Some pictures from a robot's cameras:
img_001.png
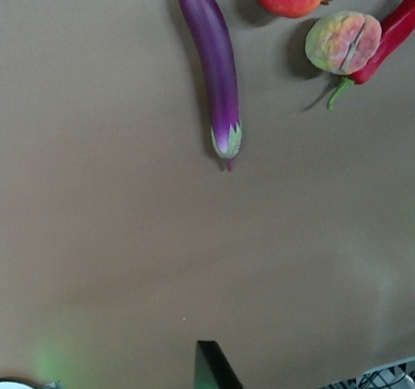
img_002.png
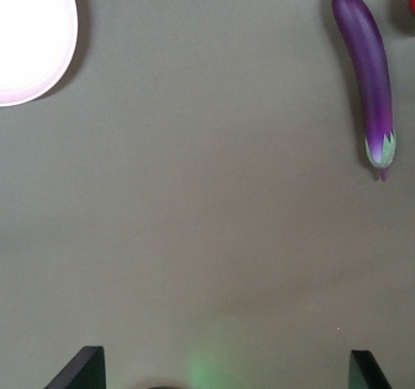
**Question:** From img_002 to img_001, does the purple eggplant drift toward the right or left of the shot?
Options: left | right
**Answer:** left

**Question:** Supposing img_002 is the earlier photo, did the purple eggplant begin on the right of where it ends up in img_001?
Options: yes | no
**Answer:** yes

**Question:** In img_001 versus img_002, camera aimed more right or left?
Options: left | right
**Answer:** right

